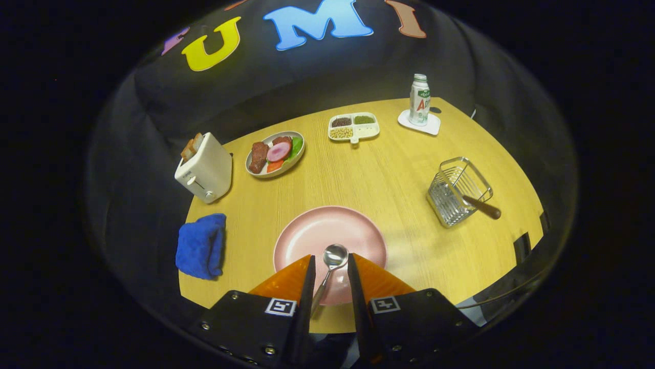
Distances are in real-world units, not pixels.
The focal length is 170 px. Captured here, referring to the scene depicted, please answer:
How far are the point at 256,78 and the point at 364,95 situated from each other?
16.87 inches

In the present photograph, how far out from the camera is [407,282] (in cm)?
21.3

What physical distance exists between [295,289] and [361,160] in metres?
0.37

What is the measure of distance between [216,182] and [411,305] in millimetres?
496

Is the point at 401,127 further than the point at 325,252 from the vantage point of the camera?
Yes

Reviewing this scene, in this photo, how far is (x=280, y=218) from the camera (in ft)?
1.16

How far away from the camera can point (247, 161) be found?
0.46 metres

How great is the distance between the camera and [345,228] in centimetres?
29.3

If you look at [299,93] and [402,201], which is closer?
[402,201]

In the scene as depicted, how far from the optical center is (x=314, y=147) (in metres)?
0.48

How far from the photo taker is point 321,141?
1.623 ft

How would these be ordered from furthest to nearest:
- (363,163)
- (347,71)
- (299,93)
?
(299,93) > (347,71) > (363,163)

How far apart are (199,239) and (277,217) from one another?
193 mm

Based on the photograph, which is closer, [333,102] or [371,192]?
[371,192]

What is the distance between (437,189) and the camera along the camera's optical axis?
26.0 cm

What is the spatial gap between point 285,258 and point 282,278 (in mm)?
193

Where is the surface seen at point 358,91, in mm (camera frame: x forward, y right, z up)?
(544, 113, 450)

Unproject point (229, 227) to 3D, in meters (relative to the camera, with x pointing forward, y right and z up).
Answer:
(0.372, -0.260, -0.107)

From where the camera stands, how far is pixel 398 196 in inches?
12.46

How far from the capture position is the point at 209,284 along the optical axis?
0.28 meters

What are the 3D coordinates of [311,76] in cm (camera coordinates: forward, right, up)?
(46.4, -6.6, 47.5)

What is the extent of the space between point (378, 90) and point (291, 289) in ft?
2.41

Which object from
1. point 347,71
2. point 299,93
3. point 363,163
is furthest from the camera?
point 299,93
